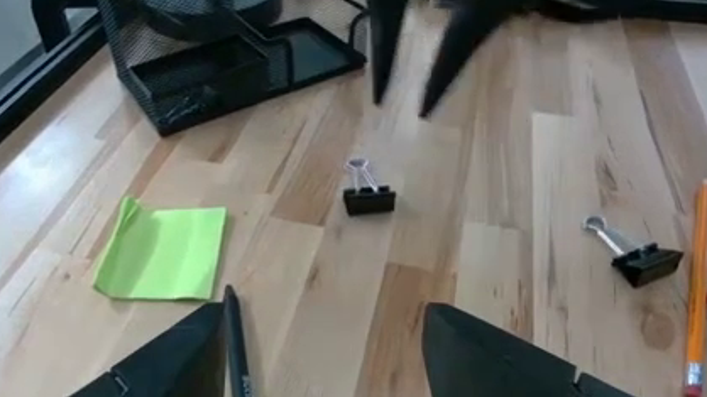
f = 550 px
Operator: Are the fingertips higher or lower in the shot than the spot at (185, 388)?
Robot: Higher.
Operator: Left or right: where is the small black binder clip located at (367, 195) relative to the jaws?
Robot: Right.
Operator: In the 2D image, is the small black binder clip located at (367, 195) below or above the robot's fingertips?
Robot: Above.
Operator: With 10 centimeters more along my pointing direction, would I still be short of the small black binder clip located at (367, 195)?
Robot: Yes.
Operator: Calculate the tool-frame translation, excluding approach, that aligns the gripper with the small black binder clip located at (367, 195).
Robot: Right by 4.4 centimeters, then down by 4.6 centimeters.
